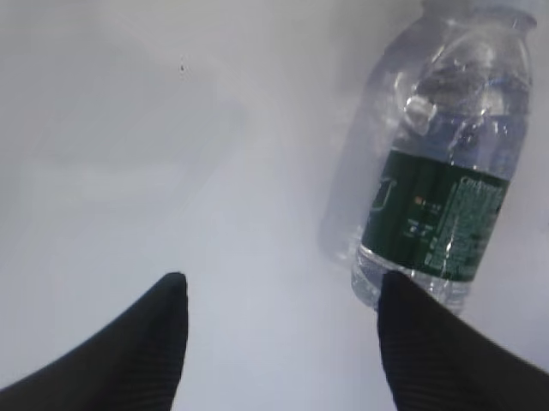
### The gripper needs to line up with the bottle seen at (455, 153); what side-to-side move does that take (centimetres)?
Right: 8 centimetres.

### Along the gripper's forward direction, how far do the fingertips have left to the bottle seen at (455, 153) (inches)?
3 inches.

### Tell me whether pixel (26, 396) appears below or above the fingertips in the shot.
Below.

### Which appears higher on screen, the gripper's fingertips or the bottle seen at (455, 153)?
The bottle seen at (455, 153).

